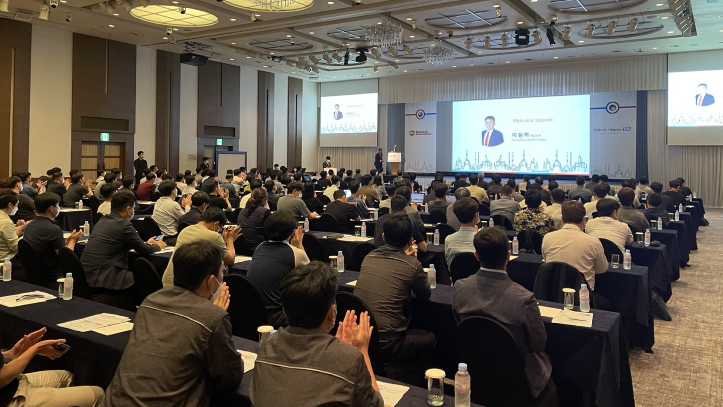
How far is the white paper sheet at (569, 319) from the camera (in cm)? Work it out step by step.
Opposite edges: (552, 318), (592, 323)
Actual size ≈ 23.1 cm
Size in pixels = sqrt((592 - 552)^2 + (323 - 318)^2) = 40 px
Focal length ≈ 520 px
Depth = focal length * actual size / size in pixels = 520 * 23.1 / 40 = 300.3 cm
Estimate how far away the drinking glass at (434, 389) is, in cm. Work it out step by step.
Opposite edges: (435, 368), (435, 406)
Actual size ≈ 14.9 cm
Size in pixels = 406 - 368 = 38 px
Depth = focal length * actual size / size in pixels = 520 * 14.9 / 38 = 203.9 cm
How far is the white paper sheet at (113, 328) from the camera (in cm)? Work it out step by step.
Opposite edges: (95, 332), (133, 323)
Actual size ≈ 20.0 cm
Size in pixels = sqrt((133 - 95)^2 + (332 - 323)^2) = 39 px
Depth = focal length * actual size / size in pixels = 520 * 20.0 / 39 = 266.7 cm
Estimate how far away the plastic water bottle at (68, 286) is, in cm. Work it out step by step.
Opposite edges: (68, 272), (67, 300)
Actual size ≈ 16.9 cm
Size in pixels = sqrt((68 - 67)^2 + (300 - 272)^2) = 28 px
Depth = focal length * actual size / size in pixels = 520 * 16.9 / 28 = 313.9 cm
